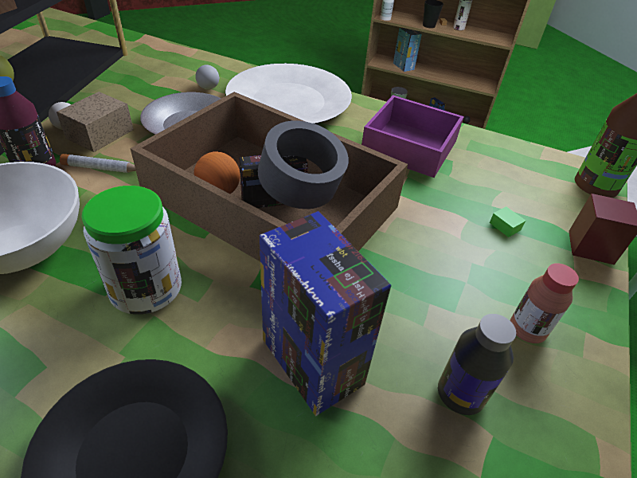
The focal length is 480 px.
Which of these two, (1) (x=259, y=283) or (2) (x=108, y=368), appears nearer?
(2) (x=108, y=368)

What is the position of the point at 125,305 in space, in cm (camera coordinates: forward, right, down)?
(50.4, -20.5, 7.1)

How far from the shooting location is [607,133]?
2.216 feet

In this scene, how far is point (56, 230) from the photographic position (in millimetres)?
518

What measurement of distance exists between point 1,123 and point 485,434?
67.7 centimetres

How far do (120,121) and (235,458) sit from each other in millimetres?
551

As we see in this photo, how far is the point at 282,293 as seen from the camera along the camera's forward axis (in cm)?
40.3

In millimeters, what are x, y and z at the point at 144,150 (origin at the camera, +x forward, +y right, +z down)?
(610, -223, -113)

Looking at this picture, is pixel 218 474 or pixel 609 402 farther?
pixel 609 402

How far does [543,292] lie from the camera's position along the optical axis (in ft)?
1.589

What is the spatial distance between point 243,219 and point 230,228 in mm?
35

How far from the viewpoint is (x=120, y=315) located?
51.8 cm

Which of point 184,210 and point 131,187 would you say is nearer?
point 131,187

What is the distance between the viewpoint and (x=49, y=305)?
1.712ft

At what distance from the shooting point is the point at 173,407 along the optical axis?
44.4 centimetres

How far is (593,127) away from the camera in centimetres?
250.9

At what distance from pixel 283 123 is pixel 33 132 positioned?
345 millimetres
